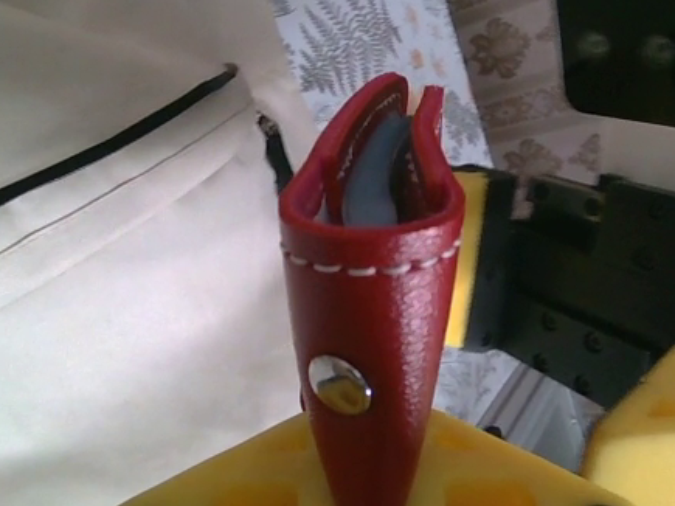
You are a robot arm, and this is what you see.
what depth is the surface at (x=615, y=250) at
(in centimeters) 17.4 cm.
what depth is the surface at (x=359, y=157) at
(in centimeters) 7.9 cm.
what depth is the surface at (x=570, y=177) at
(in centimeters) 66.9 cm.
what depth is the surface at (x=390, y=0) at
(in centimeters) 54.6 cm.
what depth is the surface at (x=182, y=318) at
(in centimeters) 29.2 cm.
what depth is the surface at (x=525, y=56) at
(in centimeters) 64.9 cm.
